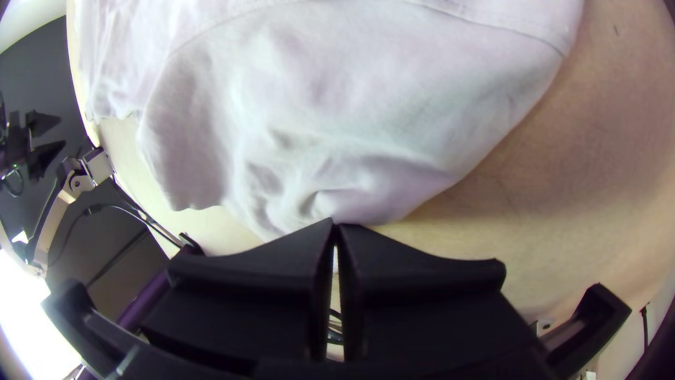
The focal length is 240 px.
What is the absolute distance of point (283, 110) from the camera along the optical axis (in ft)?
0.288

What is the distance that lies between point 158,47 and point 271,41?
101 mm

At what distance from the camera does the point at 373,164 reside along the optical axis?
0.086 meters

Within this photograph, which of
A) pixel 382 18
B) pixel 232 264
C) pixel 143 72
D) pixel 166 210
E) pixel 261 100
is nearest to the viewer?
pixel 232 264

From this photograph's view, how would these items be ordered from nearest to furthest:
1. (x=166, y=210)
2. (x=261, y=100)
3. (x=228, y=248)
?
1. (x=261, y=100)
2. (x=228, y=248)
3. (x=166, y=210)

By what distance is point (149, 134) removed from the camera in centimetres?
9.8

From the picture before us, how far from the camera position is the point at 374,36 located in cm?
6.6

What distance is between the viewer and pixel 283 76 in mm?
82

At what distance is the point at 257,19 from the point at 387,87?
0.055m

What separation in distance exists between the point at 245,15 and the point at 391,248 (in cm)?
9.6

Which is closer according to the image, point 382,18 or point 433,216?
point 382,18

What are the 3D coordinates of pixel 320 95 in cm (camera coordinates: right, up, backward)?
(-0.5, 2.2, -8.1)

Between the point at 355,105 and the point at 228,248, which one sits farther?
the point at 228,248

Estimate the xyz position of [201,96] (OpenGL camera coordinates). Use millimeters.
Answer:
(-66, 31, -102)

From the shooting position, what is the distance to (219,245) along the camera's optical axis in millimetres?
221

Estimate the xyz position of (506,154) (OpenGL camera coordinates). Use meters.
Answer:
(0.061, 0.002, -0.071)

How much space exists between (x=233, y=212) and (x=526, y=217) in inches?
6.31

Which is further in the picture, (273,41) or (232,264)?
(273,41)

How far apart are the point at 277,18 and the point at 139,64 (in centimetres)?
14.3

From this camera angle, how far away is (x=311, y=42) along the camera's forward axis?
0.074 metres

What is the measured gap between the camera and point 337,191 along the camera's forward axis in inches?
3.85

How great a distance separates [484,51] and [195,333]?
0.091 metres

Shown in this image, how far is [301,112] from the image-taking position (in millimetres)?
86
